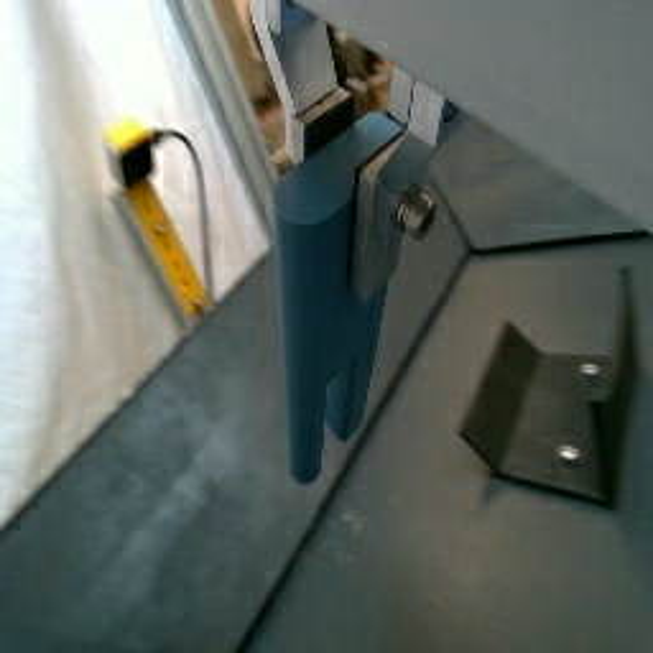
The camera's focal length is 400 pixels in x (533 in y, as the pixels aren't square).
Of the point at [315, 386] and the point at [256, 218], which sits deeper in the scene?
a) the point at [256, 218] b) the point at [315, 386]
a)
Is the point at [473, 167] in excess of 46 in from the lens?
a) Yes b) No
b)
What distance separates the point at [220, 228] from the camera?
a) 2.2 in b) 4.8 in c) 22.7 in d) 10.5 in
c)
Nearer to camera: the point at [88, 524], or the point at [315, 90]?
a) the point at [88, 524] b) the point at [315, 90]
b)
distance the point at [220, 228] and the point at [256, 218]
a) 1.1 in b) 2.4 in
b)
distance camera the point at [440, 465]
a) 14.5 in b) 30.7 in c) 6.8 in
a)
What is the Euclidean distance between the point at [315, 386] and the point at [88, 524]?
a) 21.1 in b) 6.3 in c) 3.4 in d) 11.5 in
d)
